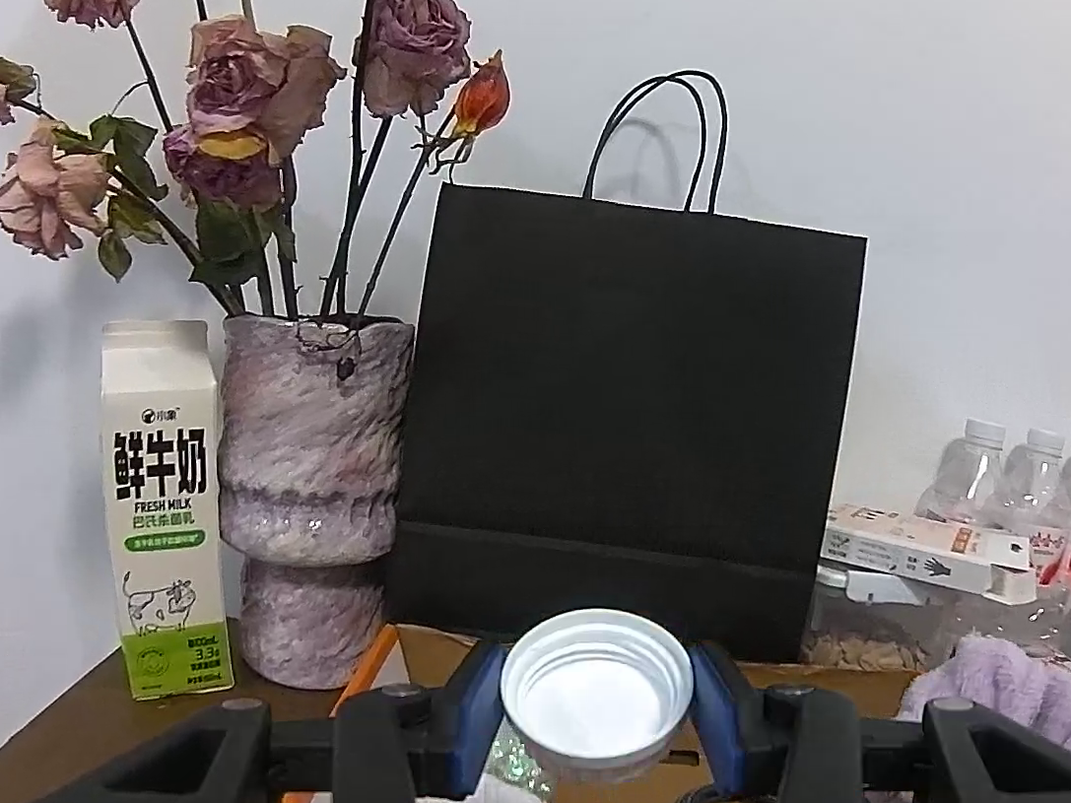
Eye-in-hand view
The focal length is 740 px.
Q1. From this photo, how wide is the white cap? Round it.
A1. Roughly 4 cm.

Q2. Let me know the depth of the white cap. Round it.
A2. Roughly 14 cm.

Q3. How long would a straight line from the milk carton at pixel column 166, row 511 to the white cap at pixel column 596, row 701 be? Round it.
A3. Roughly 35 cm.

